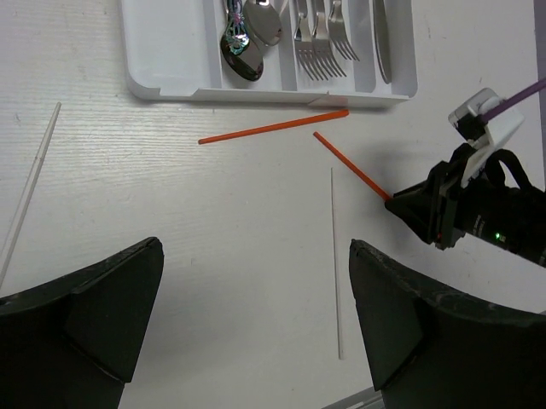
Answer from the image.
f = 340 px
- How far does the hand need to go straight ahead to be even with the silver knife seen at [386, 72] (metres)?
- About 0.324 metres.
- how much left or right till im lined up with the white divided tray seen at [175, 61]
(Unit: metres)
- Left by 0.083 metres.
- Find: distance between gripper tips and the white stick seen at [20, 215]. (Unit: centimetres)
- About 22.9 centimetres.
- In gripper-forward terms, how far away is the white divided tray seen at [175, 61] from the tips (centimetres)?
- About 22.6 centimetres.
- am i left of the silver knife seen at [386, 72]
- Yes.
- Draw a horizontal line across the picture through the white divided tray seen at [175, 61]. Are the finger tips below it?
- Yes.
